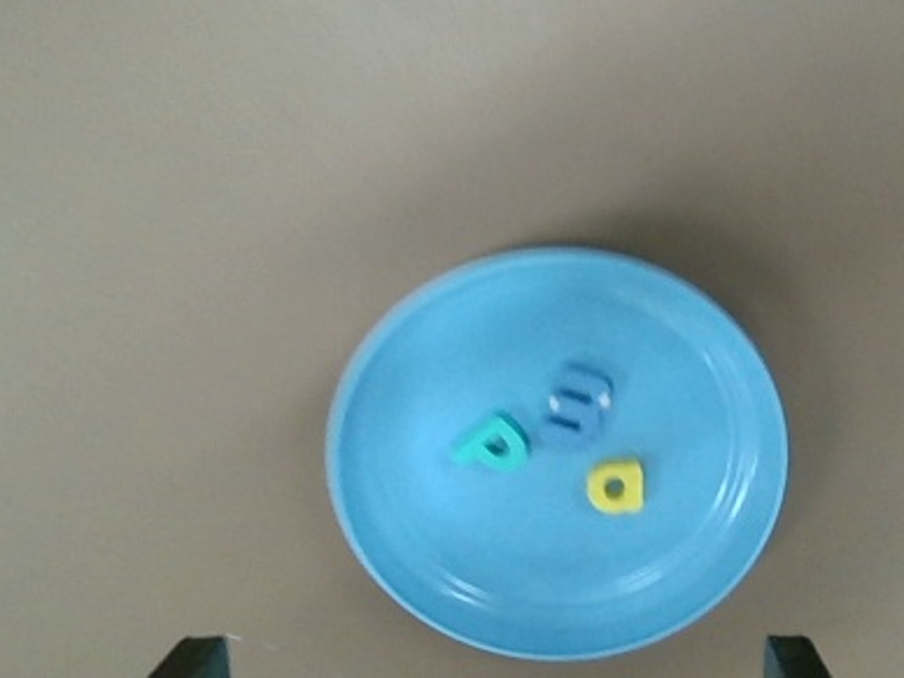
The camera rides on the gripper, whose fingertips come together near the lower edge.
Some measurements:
Should the TCP slide left or right to align with the blue plate near x=483, y=551?
Left.
Give the along-axis distance from the fingertip plane to the blue plate near x=483, y=551. Use millimeters.
250 millimetres.
